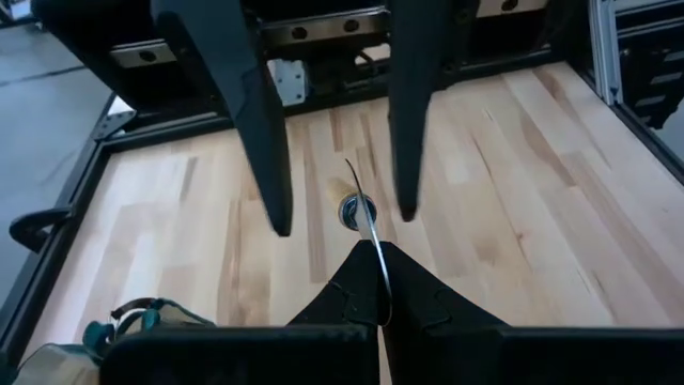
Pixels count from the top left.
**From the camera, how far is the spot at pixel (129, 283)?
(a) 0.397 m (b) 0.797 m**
a

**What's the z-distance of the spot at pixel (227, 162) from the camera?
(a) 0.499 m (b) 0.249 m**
a

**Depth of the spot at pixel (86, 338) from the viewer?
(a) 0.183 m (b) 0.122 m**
a

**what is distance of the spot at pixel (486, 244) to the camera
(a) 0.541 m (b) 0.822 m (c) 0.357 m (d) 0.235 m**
c

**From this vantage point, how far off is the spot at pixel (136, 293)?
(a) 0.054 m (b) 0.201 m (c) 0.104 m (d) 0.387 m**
d

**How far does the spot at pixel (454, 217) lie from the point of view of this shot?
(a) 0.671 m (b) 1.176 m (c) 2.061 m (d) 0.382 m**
d

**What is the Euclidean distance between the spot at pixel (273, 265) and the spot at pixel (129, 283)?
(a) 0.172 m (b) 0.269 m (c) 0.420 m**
a

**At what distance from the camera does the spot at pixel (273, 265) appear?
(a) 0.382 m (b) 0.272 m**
a

